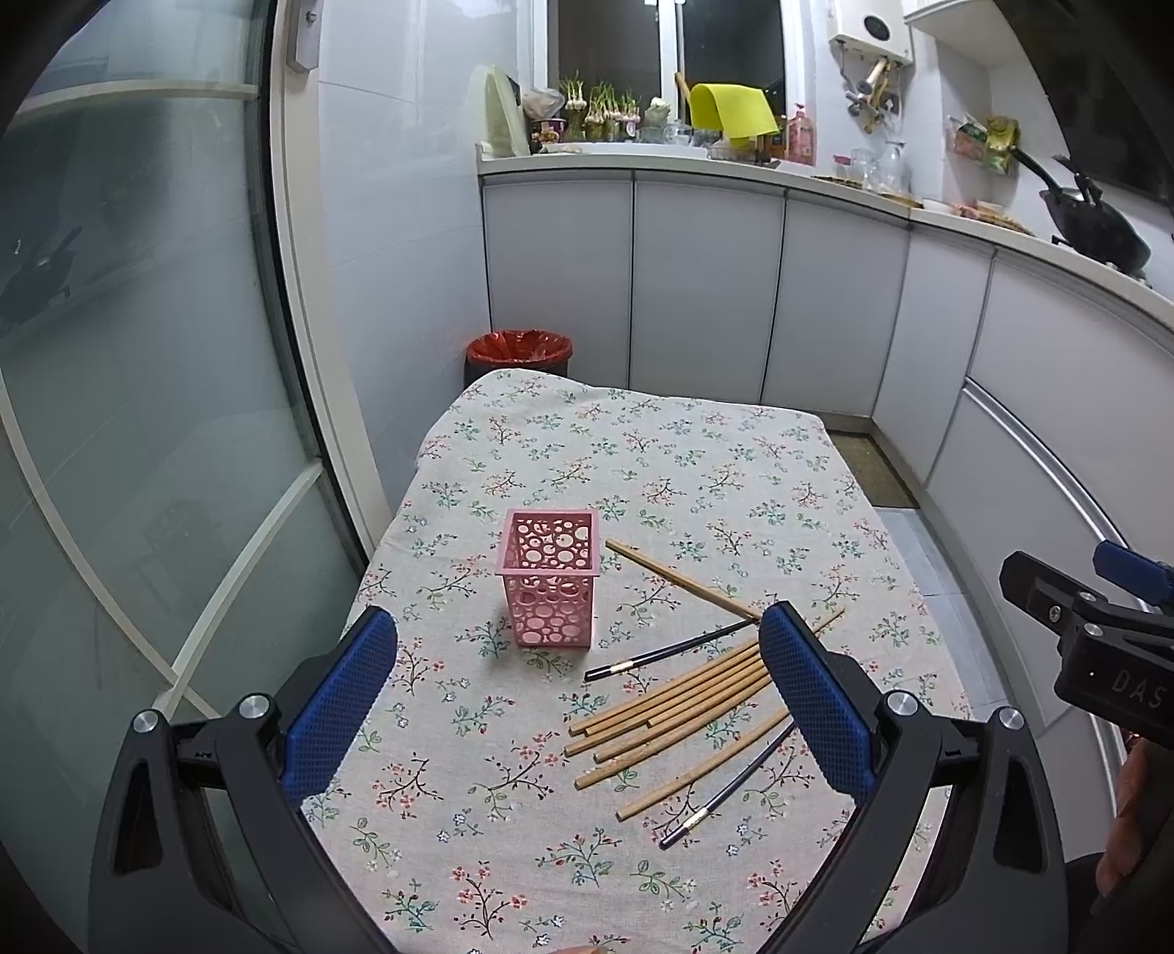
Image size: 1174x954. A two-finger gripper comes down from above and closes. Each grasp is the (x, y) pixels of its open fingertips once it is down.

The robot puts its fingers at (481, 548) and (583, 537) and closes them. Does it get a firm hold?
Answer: No

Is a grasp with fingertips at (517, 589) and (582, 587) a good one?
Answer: No

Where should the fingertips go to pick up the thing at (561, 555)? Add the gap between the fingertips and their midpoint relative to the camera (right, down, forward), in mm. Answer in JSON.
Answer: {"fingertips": [[493, 587], [605, 577]], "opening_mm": 90, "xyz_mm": [-23, 78, 354]}

